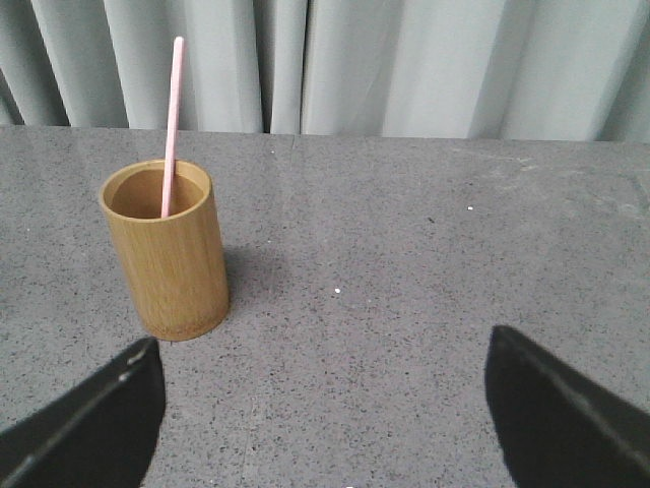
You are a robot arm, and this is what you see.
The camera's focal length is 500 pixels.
depth of the spot at pixel (246, 41): 24.7 in
the spot at pixel (295, 386) range from camera: 15.3 in
d(the spot at pixel (66, 337), the spot at pixel (200, 120)): 15.2 in
lens-to-spot at pixel (200, 120) distance: 28.2 in
the spot at pixel (163, 280) range from camera: 14.5 in
d(the spot at pixel (246, 41), the spot at pixel (163, 280)): 14.9 in
depth reading for the spot at pixel (66, 337): 16.5 in
